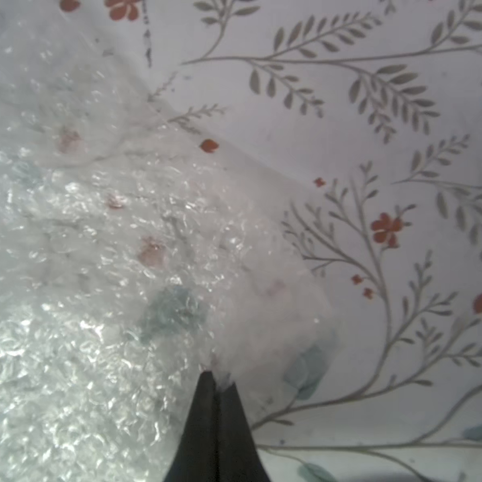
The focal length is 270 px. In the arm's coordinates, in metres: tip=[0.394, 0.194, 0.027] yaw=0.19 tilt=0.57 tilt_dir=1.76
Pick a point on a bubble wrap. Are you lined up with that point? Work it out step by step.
Bubble wrap: at (43, 250)
Spot straight below the gripper: (217, 375)
Error right in the image ≈ -0.072 m
Error up in the image ≈ 0.046 m
Image right, in the arm's axes = (cos(yaw), sin(yaw)) = (cos(0.19), sin(0.19)) = (0.982, 0.189)
Image up, in the arm's axes = (-sin(yaw), cos(yaw)) = (-0.189, 0.982)
Move = error right × image right + error up × image up = -0.072 × (0.982, 0.189) + 0.046 × (-0.189, 0.982) = (-0.079, 0.032) m
Goal = tip + move = (0.394, 0.194) + (-0.079, 0.032) = (0.315, 0.226) m
Length of the move = √((-0.079)² + 0.032²) = 0.085 m
Lined up (within 0.02 m)? 0.085 ≥ 0.02, so no
